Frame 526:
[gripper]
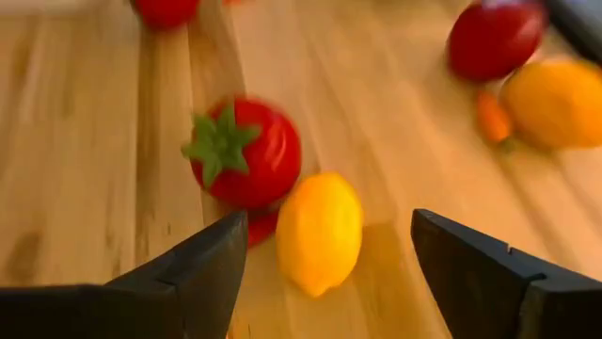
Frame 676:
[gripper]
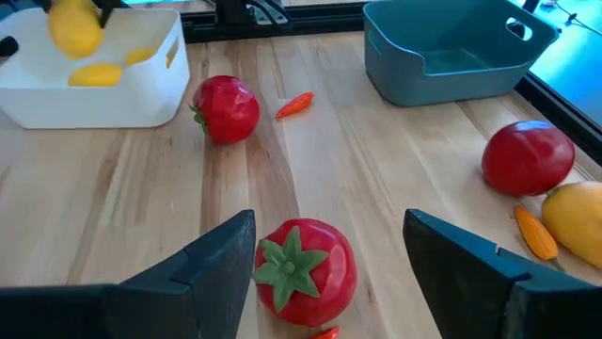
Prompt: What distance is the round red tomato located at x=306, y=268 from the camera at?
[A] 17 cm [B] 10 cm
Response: [A] 17 cm

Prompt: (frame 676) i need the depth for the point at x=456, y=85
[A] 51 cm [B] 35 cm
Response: [B] 35 cm

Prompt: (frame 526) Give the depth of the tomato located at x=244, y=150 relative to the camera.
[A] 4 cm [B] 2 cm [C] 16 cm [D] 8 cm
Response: [C] 16 cm

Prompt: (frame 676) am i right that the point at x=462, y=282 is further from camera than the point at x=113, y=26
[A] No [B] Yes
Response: [A] No

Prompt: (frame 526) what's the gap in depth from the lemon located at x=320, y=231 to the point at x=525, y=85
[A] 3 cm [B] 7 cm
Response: [B] 7 cm

